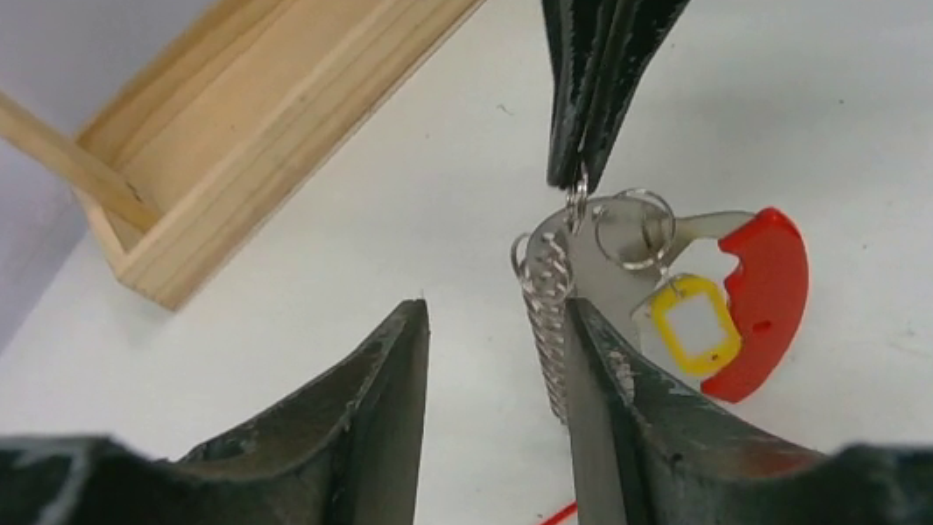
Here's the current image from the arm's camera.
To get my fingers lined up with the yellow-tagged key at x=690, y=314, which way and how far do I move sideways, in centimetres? 5.8 cm to the right
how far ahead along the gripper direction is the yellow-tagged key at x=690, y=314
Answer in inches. approximately 1.1 in
